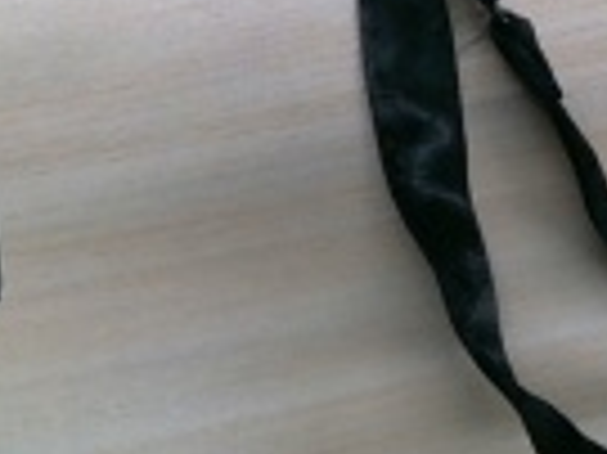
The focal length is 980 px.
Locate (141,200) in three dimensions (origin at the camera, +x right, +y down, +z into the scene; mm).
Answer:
(-25, -5, 159)

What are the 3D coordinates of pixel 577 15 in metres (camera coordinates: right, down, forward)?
(0.045, -0.034, 0.152)

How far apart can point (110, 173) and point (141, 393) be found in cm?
3.5

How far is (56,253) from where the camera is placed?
0.160m

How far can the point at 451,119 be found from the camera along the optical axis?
0.496 ft

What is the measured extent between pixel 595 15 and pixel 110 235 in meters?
0.085

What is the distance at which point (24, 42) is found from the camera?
0.526 feet

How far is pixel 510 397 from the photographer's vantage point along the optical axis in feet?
0.459

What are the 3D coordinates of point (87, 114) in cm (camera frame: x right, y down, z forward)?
(-3.4, -1.8, 16.0)

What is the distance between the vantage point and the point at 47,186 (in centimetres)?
16.0

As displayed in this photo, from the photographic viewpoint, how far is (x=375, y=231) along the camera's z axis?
0.156 meters

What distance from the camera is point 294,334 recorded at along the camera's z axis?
15.7 cm

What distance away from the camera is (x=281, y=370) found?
0.157m

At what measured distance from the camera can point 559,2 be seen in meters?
0.153
